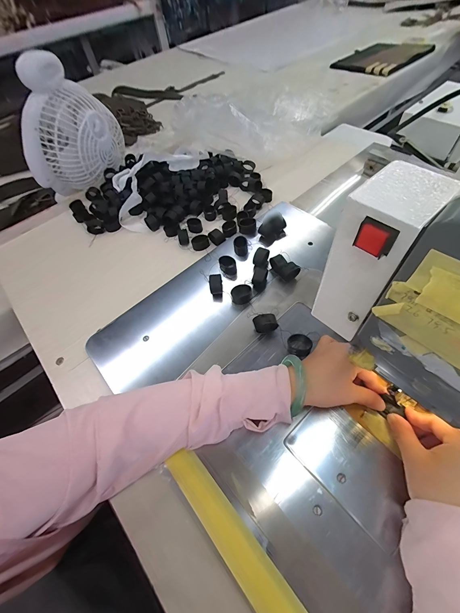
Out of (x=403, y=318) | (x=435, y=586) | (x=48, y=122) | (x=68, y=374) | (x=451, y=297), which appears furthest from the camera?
(x=48, y=122)

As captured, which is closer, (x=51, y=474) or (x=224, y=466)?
(x=51, y=474)

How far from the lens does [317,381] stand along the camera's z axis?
28.0 centimetres

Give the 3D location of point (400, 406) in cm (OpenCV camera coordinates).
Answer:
(19.3, 11.4, 30.0)

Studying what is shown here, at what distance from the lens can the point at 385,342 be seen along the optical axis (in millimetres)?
189

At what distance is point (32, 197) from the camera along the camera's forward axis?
27.53 inches

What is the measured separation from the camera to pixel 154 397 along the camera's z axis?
277 mm

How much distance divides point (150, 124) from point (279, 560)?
1206 mm

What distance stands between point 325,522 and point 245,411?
13.1 centimetres

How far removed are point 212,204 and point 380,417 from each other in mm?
484

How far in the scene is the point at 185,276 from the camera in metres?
0.46

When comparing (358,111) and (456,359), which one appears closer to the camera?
(456,359)

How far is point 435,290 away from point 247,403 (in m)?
0.20

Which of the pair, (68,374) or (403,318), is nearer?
(403,318)

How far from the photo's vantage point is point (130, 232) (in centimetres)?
54.7

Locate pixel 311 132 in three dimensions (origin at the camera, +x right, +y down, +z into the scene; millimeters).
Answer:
(201, -429, 653)

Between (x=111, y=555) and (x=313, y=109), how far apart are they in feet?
3.28

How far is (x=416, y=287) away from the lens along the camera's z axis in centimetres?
14.7

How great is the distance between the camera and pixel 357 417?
1.016 ft

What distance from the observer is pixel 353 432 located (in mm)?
300

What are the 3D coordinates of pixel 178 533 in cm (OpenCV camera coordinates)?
(-5.2, 23.1, 26.9)

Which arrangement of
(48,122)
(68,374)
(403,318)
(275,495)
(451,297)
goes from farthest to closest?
(48,122) > (68,374) > (275,495) > (403,318) > (451,297)

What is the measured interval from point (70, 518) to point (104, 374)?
0.18m
